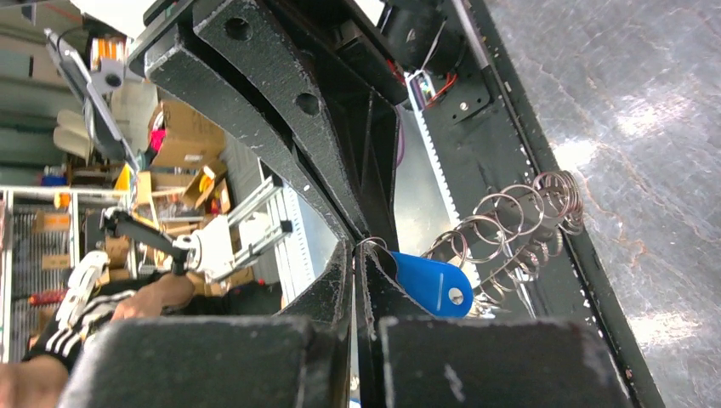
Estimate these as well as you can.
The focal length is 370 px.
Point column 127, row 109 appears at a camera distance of 478 cm.
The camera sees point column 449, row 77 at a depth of 51 cm.
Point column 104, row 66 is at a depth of 64 cm.
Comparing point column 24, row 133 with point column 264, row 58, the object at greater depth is point column 24, row 133.
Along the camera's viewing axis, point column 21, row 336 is 251 cm out.
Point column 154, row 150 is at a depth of 293 cm.
